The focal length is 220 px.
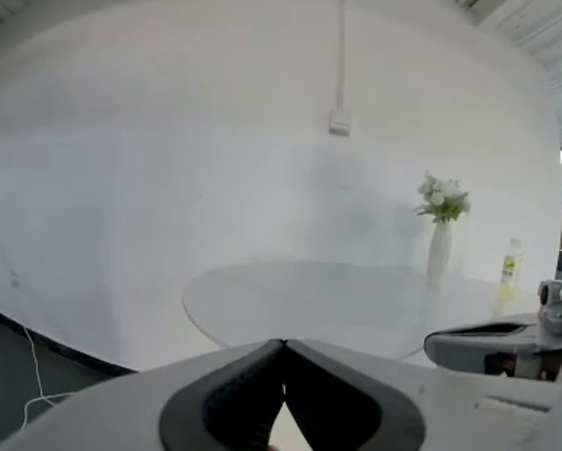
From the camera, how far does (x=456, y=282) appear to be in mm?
739

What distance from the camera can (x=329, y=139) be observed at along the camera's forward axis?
829mm

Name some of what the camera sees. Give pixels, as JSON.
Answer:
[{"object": "table", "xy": [325, 298]}]

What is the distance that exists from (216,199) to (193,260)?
25.7 cm

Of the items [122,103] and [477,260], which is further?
[477,260]

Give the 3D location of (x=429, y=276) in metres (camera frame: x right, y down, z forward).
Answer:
(0.491, 0.164, 0.629)

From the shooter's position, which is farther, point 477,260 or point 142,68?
point 477,260

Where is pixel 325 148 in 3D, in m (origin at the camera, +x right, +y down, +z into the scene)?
(0.173, -0.303, 0.829)

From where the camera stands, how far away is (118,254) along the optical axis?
80.9cm

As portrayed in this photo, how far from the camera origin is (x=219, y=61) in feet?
2.61

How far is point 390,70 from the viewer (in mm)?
830

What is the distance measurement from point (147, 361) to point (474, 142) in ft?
6.32

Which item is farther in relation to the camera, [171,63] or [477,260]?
[477,260]

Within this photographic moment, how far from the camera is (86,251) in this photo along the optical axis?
0.80 m

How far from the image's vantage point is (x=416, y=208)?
85.2 cm

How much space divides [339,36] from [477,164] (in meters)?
0.90

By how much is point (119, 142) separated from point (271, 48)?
2.505 ft

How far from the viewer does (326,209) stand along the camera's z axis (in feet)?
2.75
